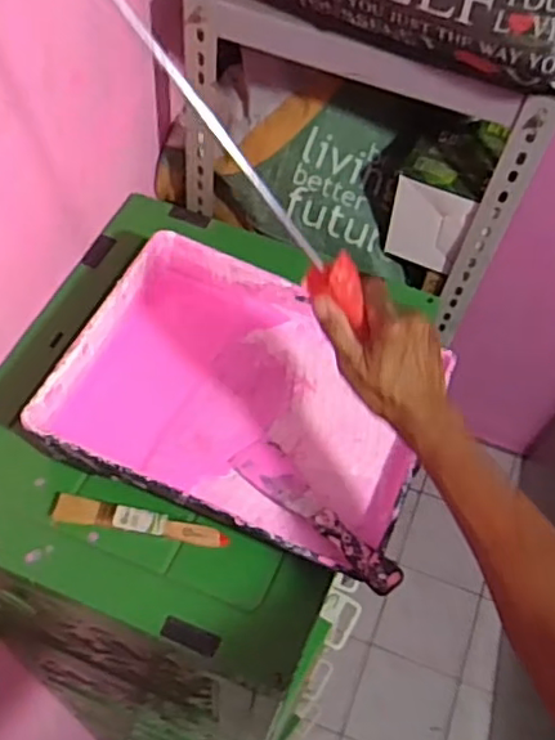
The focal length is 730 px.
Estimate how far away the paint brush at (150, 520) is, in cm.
70.1
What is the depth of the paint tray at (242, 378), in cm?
73.9
